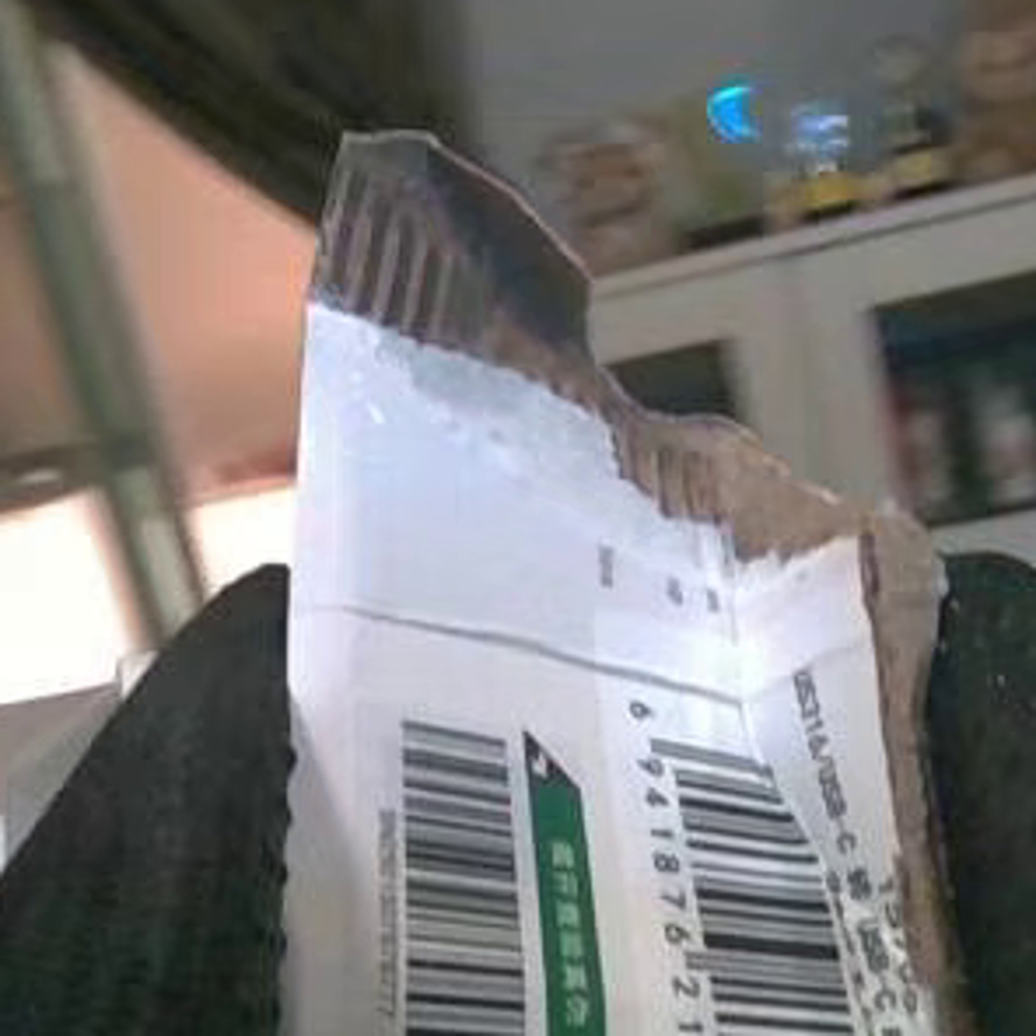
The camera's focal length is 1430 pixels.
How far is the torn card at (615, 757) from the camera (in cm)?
9.2
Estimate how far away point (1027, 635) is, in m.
0.087
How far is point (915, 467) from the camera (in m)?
1.264
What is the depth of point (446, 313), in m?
0.120
